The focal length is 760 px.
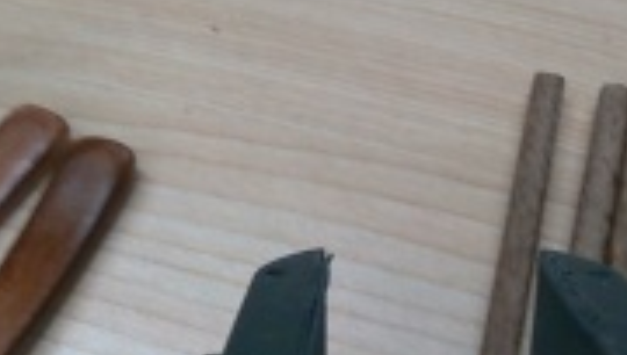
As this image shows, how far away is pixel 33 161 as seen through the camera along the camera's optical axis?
17.0 cm

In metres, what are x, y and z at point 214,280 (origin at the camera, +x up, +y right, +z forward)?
(-0.021, -0.020, 0.152)

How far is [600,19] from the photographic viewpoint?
189 mm

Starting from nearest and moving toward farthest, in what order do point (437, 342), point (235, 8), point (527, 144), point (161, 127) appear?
point (437, 342)
point (527, 144)
point (161, 127)
point (235, 8)

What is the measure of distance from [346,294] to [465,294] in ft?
0.075

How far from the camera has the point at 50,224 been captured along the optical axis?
0.157 m

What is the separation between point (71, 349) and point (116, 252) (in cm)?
2.3

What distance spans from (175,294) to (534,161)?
0.078m

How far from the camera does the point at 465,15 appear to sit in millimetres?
195

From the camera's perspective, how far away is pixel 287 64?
0.626 feet

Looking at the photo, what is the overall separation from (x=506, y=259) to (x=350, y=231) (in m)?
0.033

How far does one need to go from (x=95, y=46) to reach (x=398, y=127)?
0.274 feet

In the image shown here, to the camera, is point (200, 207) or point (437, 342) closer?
point (437, 342)

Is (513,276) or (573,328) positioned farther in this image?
(513,276)

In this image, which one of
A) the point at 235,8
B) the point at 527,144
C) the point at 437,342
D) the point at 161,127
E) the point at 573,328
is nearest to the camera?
the point at 573,328

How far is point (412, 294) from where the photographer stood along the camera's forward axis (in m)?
0.144

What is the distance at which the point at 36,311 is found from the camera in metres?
0.145

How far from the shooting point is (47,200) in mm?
161

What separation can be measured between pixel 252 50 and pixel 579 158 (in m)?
0.085

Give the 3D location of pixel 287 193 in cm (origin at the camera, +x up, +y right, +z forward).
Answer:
(-0.4, -0.5, 16.4)

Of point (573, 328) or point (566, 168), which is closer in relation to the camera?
point (573, 328)

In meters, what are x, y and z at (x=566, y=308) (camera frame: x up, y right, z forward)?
(-0.014, 0.028, 0.081)

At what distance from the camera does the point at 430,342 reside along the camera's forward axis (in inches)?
5.39
